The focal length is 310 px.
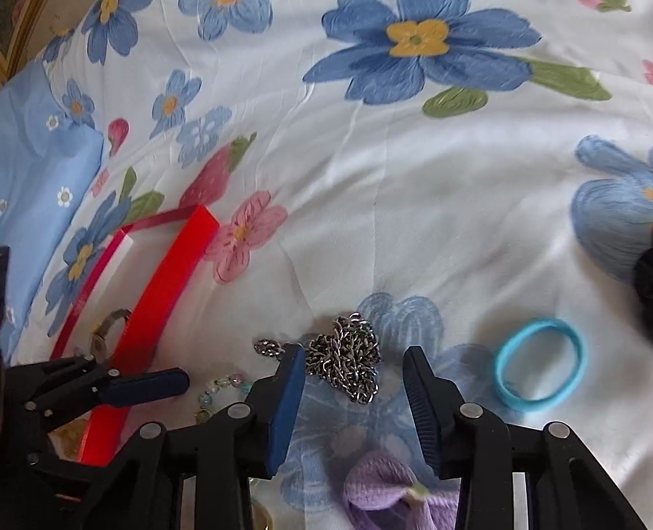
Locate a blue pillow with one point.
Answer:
(12, 192)

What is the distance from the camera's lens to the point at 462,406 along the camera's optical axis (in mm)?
74

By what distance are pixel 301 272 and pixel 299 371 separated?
0.075m

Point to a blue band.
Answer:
(539, 363)

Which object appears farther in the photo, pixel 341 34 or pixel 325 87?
pixel 341 34

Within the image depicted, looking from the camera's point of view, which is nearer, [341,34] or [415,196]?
[415,196]

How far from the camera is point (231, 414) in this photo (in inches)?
2.99

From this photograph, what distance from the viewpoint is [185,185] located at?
1.178ft

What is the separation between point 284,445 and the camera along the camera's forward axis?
7.8 cm

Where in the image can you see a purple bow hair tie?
(400, 515)

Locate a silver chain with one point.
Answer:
(345, 361)

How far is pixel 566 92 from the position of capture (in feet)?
0.551

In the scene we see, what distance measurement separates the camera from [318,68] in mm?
335

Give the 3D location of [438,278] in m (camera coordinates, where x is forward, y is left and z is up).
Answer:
(0.135, -0.052, -0.006)

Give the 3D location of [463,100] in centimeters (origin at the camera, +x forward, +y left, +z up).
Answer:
(20.5, -10.8, 13.6)

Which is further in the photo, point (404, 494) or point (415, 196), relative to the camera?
point (415, 196)

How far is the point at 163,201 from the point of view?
14.90 inches

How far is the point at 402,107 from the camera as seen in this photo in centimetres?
22.5

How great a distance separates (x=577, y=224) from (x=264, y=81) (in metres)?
0.419

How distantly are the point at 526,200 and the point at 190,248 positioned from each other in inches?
9.03

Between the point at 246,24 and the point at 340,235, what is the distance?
0.407 meters
